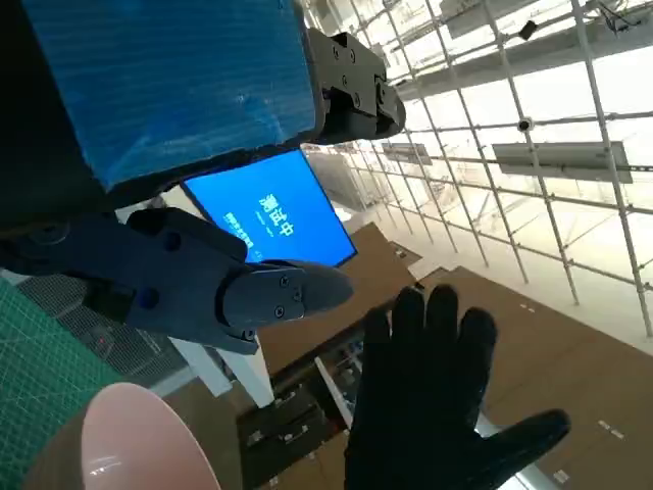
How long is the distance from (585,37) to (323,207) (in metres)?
2.184

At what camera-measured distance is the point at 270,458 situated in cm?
281.0

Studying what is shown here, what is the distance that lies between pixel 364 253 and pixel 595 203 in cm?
187.8

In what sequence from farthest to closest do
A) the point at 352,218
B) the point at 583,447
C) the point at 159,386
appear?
the point at 352,218
the point at 583,447
the point at 159,386

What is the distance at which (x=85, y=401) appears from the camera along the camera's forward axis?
1.443 ft

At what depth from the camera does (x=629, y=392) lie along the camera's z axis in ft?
7.509

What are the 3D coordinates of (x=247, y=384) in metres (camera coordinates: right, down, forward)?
(-0.230, 0.404, 1.178)

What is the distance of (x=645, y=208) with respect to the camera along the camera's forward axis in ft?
8.765

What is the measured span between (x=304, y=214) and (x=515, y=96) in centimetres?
265.4

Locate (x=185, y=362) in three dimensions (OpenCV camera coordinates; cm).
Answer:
(-43.7, 36.0, 124.4)

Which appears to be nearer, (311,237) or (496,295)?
(311,237)

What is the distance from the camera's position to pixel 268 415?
317.6 cm

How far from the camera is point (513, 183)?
12.152ft

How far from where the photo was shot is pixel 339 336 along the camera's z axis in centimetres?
358.4

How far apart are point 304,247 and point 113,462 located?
40.26 inches

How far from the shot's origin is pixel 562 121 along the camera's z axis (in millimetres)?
2869

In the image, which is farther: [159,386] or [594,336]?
[594,336]

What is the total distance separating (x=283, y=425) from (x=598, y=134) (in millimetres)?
3076

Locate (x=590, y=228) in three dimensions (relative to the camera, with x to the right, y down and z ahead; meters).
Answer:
(2.108, -0.154, 3.153)

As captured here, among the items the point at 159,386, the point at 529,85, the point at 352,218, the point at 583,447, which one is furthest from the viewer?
the point at 352,218

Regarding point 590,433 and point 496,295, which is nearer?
point 590,433

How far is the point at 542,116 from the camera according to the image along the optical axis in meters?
3.048

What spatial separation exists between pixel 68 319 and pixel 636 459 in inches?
100.75
